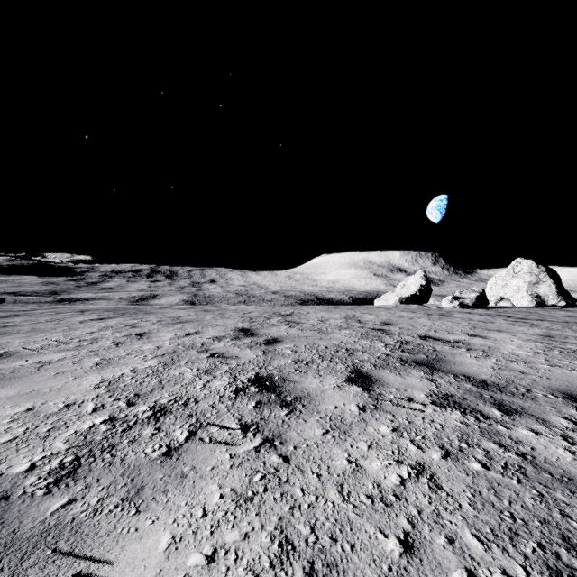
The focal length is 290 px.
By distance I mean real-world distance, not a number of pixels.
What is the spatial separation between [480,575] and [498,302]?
3623 centimetres

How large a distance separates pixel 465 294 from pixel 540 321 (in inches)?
367

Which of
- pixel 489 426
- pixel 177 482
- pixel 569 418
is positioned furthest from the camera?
pixel 569 418

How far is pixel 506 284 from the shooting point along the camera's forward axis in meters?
30.8

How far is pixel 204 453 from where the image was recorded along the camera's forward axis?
68.9 inches

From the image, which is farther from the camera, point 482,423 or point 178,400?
point 178,400

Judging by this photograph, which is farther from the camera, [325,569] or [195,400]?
[195,400]

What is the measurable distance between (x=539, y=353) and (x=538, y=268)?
33.9 meters

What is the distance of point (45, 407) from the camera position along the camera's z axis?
7.84 feet

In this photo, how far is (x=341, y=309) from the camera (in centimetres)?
1346

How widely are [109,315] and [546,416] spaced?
11706mm

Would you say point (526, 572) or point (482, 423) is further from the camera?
point (482, 423)

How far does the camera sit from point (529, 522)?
123 centimetres

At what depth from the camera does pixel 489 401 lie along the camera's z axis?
8.27ft

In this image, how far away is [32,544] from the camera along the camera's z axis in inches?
45.9

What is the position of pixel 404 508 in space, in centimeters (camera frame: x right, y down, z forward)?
(53, 100, 131)

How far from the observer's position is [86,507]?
4.44 ft

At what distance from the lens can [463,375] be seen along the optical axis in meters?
3.27

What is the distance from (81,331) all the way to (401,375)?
6766 millimetres

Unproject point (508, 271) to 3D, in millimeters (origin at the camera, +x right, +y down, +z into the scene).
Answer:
(23684, -1799, 31125)

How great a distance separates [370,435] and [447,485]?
0.54m

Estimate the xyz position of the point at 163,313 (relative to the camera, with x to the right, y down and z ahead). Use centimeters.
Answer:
(-503, 100, 1162)

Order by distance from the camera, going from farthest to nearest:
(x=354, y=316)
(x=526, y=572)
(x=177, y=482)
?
1. (x=354, y=316)
2. (x=177, y=482)
3. (x=526, y=572)
